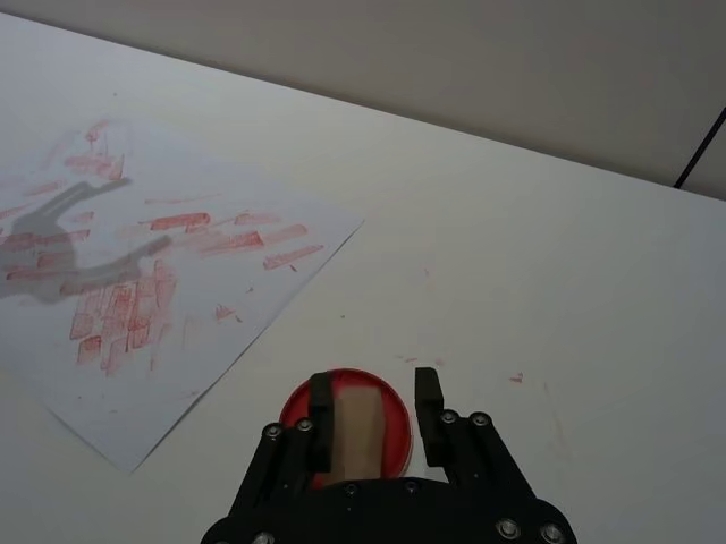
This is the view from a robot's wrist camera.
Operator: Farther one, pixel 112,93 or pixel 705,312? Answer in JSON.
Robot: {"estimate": "pixel 112,93"}
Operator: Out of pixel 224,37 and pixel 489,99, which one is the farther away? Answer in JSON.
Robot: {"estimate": "pixel 224,37"}
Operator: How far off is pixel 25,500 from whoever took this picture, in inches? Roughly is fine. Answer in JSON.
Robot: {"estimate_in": 8}
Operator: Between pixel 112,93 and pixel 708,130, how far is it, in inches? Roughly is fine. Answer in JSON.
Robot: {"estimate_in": 21}
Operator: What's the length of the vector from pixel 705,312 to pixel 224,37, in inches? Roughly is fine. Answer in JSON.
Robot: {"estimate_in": 20}
